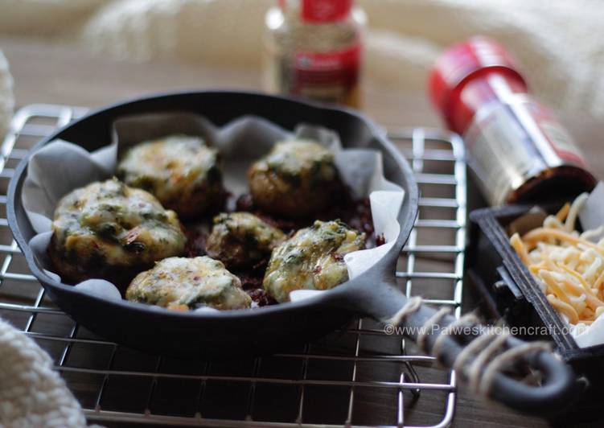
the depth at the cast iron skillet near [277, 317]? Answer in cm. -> 39.7 cm
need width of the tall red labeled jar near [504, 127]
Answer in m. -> 0.043 m
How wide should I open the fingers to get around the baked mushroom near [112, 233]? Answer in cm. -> 5.3 cm
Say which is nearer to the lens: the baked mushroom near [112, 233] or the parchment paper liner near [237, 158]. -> The baked mushroom
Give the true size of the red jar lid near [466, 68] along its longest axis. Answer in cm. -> 4.5 cm
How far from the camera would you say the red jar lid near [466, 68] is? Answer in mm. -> 559 mm
